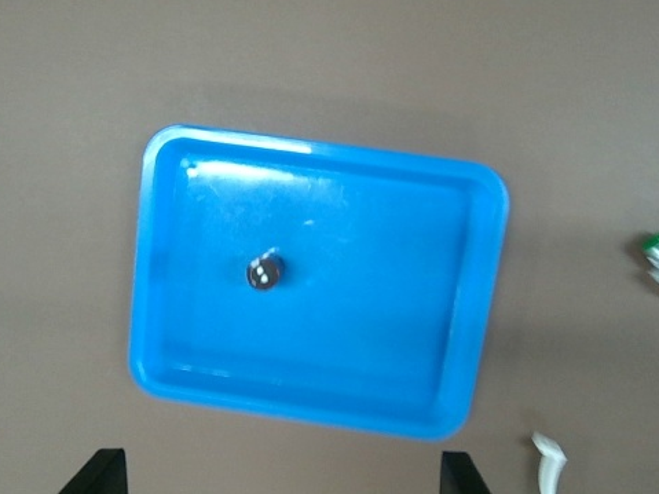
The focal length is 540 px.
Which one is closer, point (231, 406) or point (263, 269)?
point (263, 269)

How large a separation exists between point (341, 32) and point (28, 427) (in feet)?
1.701

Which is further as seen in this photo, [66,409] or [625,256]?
[66,409]

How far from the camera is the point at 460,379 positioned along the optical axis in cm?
50.7

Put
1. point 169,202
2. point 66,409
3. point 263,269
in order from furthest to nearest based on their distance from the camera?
point 66,409 → point 169,202 → point 263,269

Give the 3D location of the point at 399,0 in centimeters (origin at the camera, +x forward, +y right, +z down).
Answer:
(49.4, 6.3, -22.1)

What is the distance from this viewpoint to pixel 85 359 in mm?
543

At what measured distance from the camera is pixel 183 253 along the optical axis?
20.67 inches

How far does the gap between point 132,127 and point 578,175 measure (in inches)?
16.70

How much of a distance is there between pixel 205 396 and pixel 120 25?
0.363 metres

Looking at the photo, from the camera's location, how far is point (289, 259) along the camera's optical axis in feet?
1.716

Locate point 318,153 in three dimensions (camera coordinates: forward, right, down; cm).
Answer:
(48.1, -1.0, -8.3)

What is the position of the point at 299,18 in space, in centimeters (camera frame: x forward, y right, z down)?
(49.9, -2.8, -20.8)

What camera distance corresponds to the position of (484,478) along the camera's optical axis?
541 mm

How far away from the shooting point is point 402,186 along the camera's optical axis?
51.1 cm

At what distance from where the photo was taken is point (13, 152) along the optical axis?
0.522 m

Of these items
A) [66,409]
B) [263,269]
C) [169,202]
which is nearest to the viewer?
[263,269]

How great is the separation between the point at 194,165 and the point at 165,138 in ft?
0.131

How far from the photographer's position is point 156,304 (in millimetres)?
521

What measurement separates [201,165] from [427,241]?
22.9cm

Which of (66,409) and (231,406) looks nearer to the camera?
(231,406)

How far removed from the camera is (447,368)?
0.521 metres

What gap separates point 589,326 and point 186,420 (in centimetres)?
41.8
